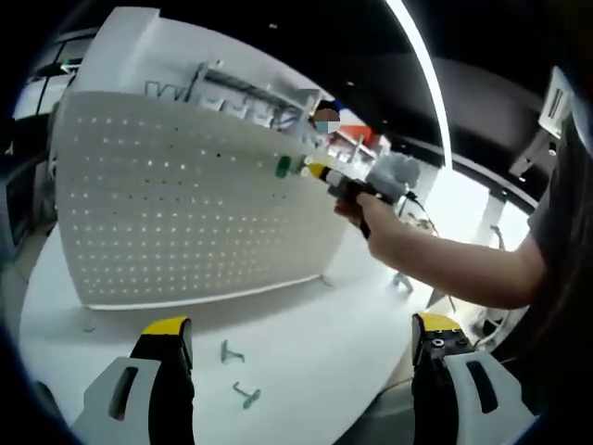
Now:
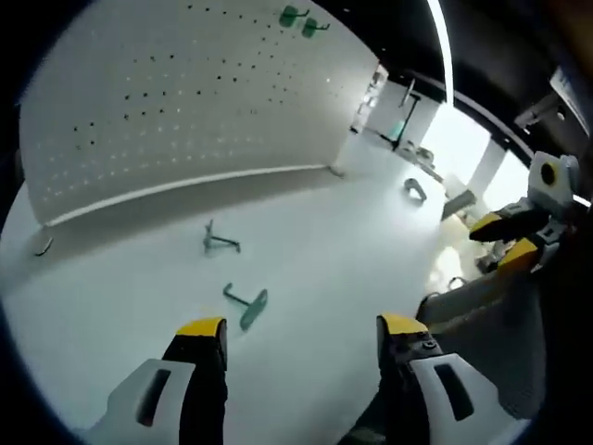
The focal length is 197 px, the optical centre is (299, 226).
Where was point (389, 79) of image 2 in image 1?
[392, 149]
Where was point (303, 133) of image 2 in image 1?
[297, 257]
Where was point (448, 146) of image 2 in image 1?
[449, 211]
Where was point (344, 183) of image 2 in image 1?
[333, 291]
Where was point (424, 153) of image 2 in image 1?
[425, 224]
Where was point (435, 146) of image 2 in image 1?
[435, 212]
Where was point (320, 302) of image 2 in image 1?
[295, 396]
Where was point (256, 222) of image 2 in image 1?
[256, 340]
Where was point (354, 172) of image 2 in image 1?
[344, 278]
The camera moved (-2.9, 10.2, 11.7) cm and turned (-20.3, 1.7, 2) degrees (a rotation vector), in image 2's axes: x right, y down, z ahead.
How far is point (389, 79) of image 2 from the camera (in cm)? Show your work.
Match in image 1: (392, 149)
Lens distortion: too large to triangulate
Depth ≈ 372.7 cm
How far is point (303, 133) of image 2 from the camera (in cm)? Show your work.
Match in image 1: (297, 257)
Lens distortion: too large to triangulate
Depth ≈ 40.1 cm
